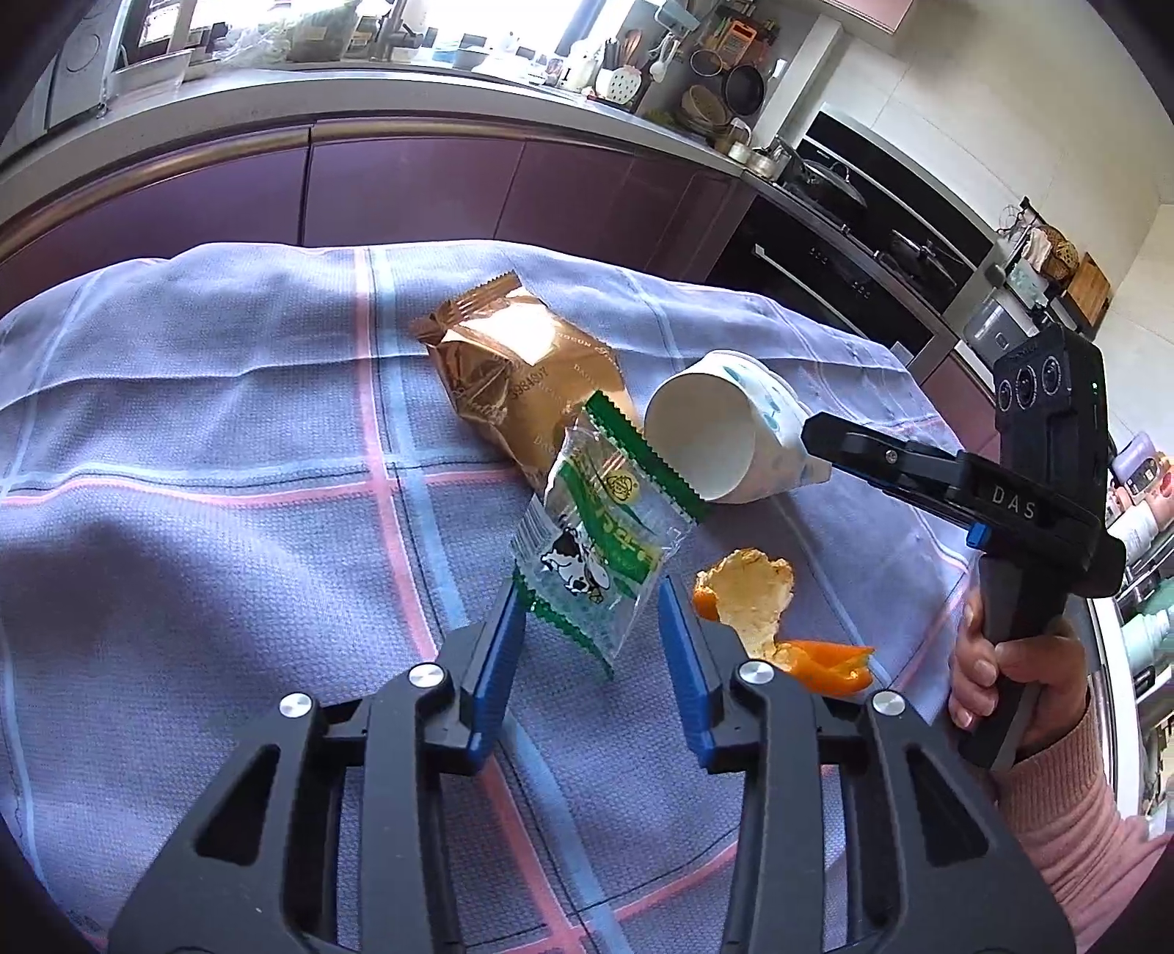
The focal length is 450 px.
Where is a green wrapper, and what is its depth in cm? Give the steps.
Position in the image: (617, 511)
Edge pixels: (548, 619), (649, 447)
Size in pixels = sqrt((649 - 548)^2 + (619 - 447)^2) = 199 px
Physical size ≈ 5.2 cm
Distance from the camera = focal length * physical size / size in pixels = 450 * 5.2 / 199 = 11.8 cm
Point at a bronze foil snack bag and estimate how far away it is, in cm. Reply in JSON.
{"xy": [519, 372], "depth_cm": 15.2}
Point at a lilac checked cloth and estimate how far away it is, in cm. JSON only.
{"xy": [250, 501], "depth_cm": 10.8}
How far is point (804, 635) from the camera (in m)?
0.163
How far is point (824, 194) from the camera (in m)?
1.199
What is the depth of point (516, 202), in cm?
62.8
